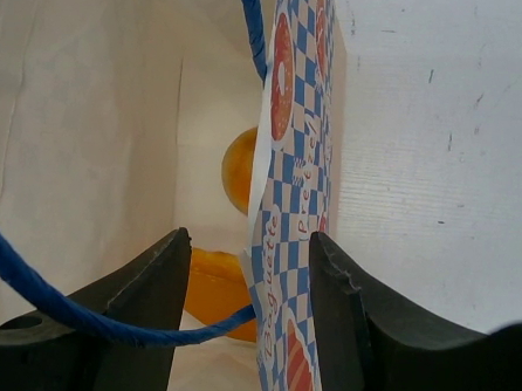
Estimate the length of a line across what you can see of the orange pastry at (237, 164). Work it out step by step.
True size ≈ 5.9 cm
Endpoints: (233, 204), (241, 134)
Size in the image = √((241 − 233)² + (204 − 134)²) = 70 px
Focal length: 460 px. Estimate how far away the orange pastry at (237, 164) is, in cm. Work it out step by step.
Depth = focal length × true size ÷ size in the image = 460 × 5.9 ÷ 70 = 38.8 cm
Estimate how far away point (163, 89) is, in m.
0.390
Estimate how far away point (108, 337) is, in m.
0.076
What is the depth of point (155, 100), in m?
0.377
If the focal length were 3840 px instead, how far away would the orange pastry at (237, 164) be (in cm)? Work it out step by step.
Depth = focal length × true size ÷ size in the image = 3840 × 5.9 ÷ 70 = 323.7 cm
